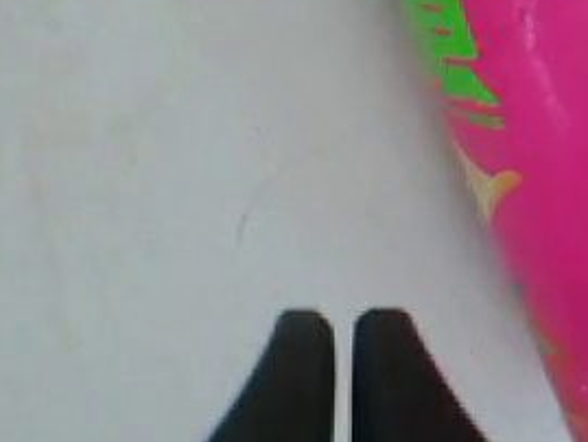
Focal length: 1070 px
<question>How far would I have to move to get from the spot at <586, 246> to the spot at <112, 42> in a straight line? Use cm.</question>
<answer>10 centimetres</answer>
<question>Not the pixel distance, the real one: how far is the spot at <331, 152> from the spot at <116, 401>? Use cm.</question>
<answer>8 centimetres</answer>
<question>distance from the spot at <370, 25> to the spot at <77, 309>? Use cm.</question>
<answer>9 centimetres</answer>
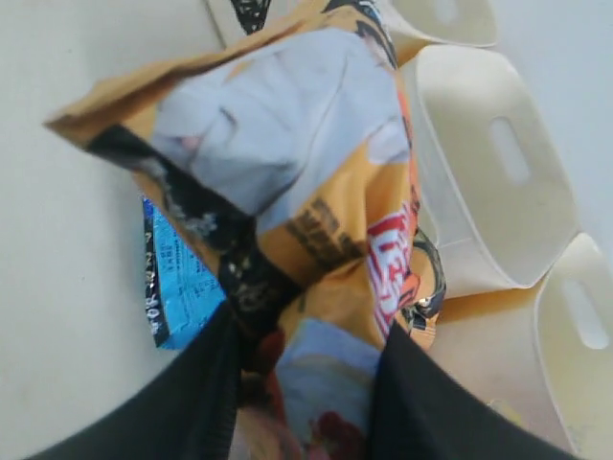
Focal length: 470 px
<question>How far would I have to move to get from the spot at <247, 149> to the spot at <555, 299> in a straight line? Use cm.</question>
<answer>51 centimetres</answer>
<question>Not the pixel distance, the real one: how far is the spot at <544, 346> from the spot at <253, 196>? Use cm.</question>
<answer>51 centimetres</answer>
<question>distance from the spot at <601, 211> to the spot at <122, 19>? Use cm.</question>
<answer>46 centimetres</answer>
